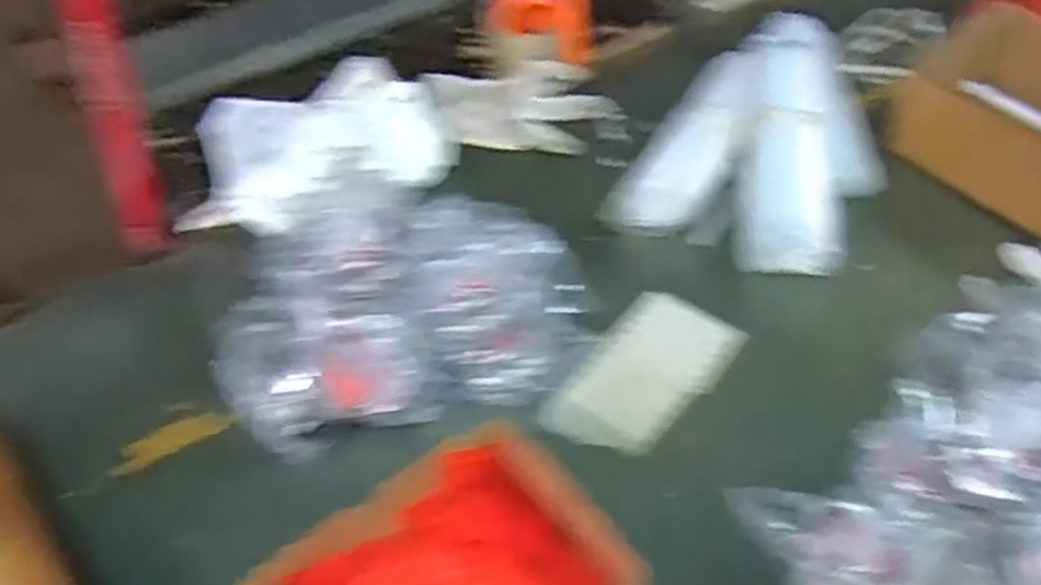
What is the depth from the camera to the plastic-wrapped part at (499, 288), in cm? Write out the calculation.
Opposite edges: (499, 204), (499, 407)
Real size parallel to the image plane: about 16.2 cm
Size in pixels = 407 - 204 = 203 px
Focal length: about 860 px
Depth = focal length * real size / size in pixels = 860 * 16.2 / 203 = 68.6 cm
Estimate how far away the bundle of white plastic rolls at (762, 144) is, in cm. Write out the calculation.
Opposite edges: (810, 16), (650, 232)
Real size parallel to the image plane: about 24.3 cm
Size in pixels = sqrt((810 - 650)^2 + (232 - 16)^2) = 269 px
Depth = focal length * real size / size in pixels = 860 * 24.3 / 269 = 77.7 cm
